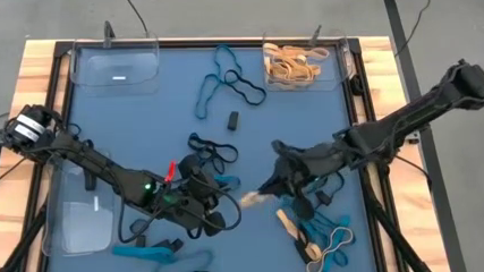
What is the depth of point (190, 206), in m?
0.71
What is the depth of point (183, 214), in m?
0.70
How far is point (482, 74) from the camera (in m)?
0.71
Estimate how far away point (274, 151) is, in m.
0.83
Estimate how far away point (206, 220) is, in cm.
80.5
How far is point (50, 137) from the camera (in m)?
0.90
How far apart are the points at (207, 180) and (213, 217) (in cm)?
8.7
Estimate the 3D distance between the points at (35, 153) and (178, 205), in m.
0.28
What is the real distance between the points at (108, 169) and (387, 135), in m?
0.56
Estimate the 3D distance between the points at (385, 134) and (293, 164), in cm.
19.4
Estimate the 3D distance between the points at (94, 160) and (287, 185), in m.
0.41
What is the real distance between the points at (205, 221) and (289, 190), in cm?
19.8
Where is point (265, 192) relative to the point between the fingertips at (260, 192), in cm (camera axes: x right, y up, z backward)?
1.0, 0.5, 1.7
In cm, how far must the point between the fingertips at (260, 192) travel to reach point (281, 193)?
5.0
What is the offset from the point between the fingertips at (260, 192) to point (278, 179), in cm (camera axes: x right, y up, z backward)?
3.9, 3.3, 1.6
